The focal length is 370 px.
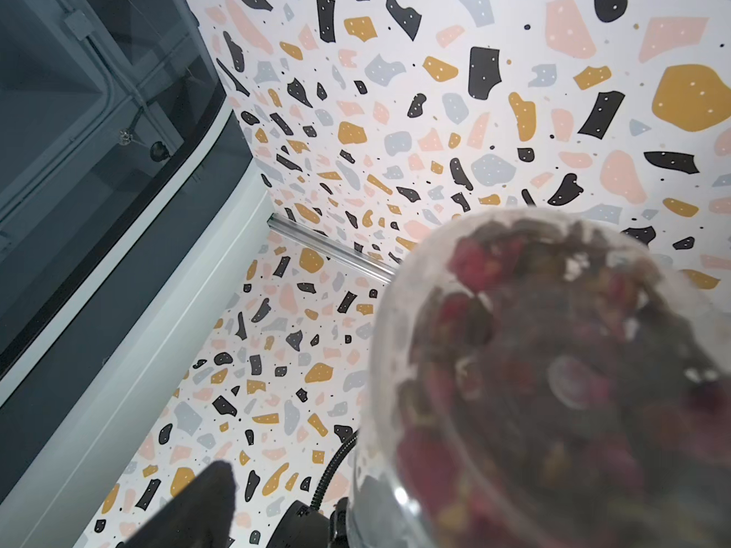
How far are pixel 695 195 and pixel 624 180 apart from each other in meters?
0.067

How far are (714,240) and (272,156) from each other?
0.701m

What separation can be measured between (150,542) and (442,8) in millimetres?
407

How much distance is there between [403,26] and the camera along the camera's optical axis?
381 mm

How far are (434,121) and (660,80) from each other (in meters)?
0.238

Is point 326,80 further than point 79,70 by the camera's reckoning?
No

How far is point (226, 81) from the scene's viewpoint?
0.631 meters

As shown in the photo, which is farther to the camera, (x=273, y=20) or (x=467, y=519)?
(x=273, y=20)

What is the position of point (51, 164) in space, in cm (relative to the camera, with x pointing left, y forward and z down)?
(145.4, 190.4, -48.0)

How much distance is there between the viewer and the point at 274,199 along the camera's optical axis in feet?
2.946

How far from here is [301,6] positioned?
0.433 m

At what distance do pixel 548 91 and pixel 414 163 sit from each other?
224mm

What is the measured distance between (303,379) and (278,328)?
0.127 m

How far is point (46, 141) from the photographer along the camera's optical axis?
188.0 centimetres

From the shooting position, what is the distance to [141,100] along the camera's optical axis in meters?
2.142

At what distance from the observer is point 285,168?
75.2 cm

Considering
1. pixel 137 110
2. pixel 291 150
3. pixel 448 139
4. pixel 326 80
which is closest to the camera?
pixel 448 139

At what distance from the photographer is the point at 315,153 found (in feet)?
2.161

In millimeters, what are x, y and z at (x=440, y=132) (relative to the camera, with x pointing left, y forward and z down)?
(-99, 469, -171)

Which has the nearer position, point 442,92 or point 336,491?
point 336,491

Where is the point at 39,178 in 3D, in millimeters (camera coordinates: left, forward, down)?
(1489, 1887, -414)

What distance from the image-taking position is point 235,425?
82.6 centimetres

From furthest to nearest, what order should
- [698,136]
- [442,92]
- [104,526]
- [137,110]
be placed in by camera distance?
[137,110], [104,526], [442,92], [698,136]
